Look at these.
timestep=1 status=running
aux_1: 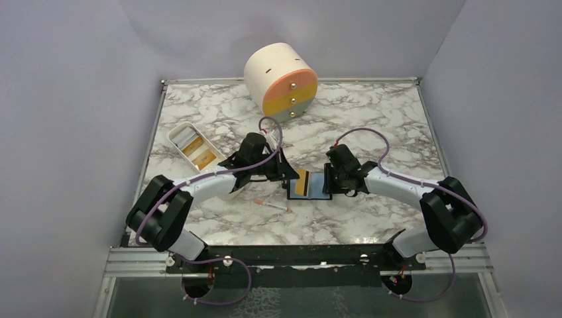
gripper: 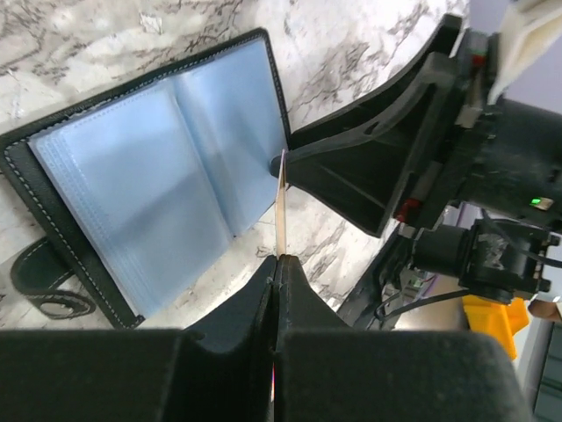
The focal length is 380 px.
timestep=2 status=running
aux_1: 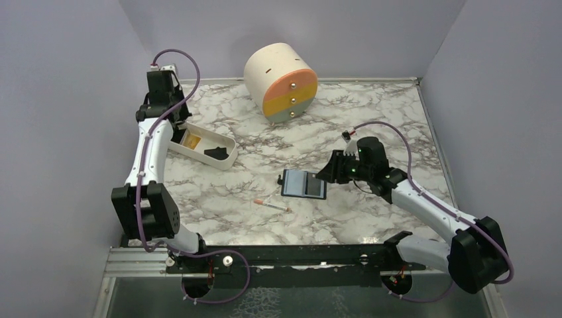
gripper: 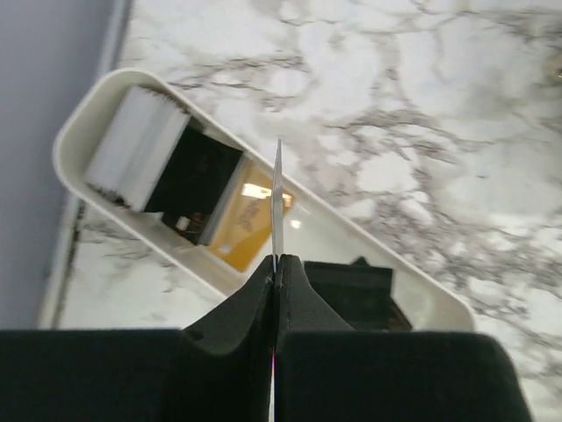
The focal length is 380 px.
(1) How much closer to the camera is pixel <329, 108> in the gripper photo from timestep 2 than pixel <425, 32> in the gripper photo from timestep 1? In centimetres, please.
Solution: 6.0 centimetres
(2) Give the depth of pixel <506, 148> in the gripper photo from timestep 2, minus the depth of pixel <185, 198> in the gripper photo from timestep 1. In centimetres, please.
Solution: 15.7 centimetres
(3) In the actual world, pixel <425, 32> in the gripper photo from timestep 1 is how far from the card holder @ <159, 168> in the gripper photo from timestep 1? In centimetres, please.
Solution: ~36.5 centimetres
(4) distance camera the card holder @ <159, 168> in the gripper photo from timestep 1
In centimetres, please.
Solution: ~18.2 centimetres
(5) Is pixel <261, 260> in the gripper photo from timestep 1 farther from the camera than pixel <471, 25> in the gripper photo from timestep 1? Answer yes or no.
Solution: no
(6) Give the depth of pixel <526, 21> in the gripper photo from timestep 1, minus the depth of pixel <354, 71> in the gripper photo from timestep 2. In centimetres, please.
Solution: -22.2 centimetres
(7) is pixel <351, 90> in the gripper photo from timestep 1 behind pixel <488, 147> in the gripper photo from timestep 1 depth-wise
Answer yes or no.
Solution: yes
